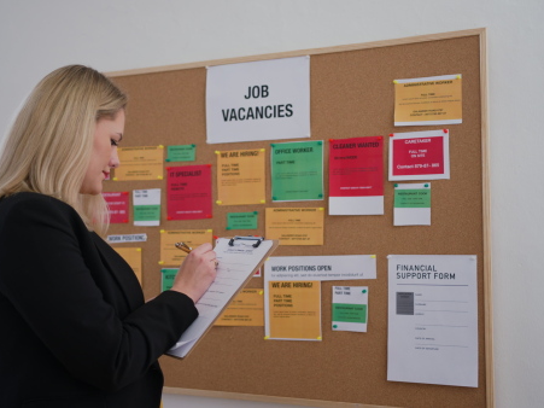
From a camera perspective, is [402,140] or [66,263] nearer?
[66,263]

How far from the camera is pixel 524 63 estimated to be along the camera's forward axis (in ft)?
5.79

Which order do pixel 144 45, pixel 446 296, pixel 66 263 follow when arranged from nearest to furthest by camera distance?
pixel 66 263 → pixel 446 296 → pixel 144 45

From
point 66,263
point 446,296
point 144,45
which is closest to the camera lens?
point 66,263

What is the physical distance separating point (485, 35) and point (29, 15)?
5.66ft

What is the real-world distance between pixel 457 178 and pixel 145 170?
106cm

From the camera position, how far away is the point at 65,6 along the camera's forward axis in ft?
7.50

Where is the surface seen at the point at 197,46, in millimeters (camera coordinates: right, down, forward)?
(-269, -566, 2109)

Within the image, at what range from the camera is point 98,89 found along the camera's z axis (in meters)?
1.12

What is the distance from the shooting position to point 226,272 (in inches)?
47.9

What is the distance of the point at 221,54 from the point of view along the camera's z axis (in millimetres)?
2075

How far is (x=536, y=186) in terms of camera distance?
1740 mm

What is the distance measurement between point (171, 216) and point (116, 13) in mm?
819

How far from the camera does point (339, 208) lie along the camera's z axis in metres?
1.88

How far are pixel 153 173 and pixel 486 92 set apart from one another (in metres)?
1.12

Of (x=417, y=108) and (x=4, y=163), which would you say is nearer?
(x=4, y=163)

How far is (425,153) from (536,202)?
336 mm

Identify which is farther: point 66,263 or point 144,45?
point 144,45

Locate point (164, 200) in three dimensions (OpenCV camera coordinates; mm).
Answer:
(-382, -11, 2081)

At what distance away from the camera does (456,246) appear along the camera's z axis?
5.77ft

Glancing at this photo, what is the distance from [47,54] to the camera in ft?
7.56

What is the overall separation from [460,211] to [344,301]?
1.44ft

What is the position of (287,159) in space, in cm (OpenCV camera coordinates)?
(5, -14, 194)
